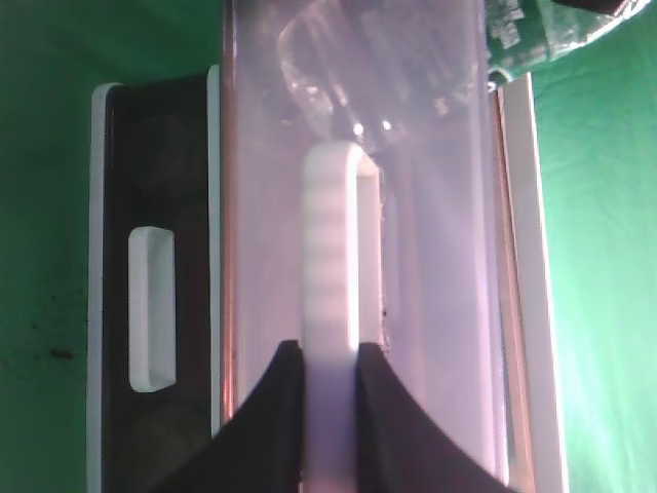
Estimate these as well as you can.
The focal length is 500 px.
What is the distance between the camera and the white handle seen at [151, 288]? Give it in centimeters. 30.6 centimeters.
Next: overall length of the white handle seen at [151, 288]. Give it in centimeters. 9.7 centimeters.
